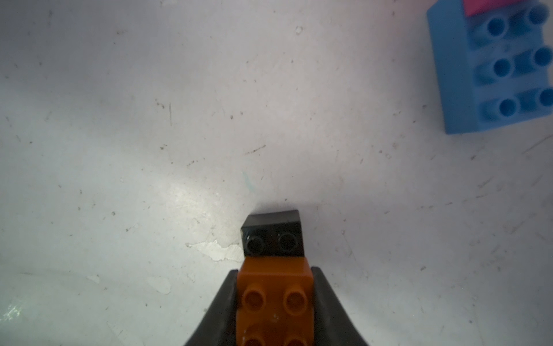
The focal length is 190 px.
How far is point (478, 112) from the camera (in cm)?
9.0
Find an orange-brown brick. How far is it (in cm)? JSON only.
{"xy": [275, 302], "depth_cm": 8.0}
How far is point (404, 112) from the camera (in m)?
0.108
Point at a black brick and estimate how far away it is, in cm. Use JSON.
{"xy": [273, 236], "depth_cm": 9.9}
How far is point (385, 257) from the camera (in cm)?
11.7
